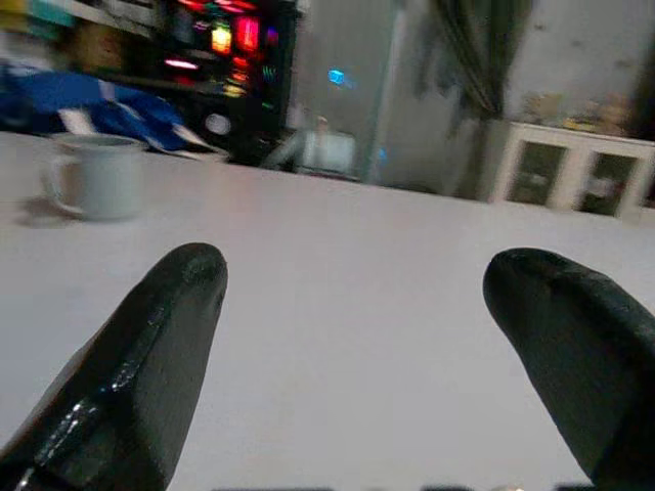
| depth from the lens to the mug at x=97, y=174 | 15.9 inches |
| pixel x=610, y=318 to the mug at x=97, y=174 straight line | 17.3 inches |
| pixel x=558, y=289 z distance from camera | 3.0 inches |
